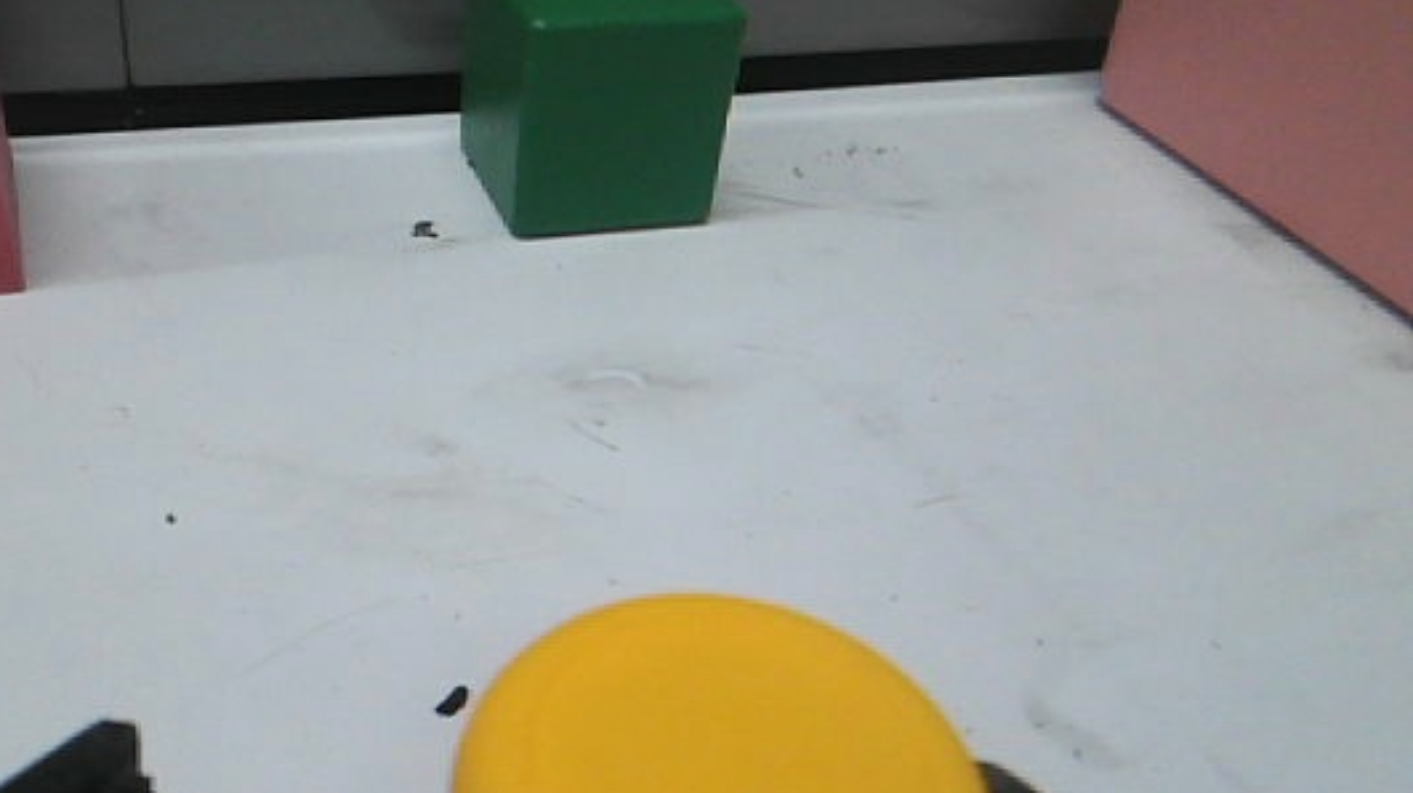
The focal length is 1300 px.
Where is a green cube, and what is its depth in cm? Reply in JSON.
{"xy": [600, 75], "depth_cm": 27.4}
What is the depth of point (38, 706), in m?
0.182
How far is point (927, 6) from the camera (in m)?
0.374
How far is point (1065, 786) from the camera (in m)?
0.190
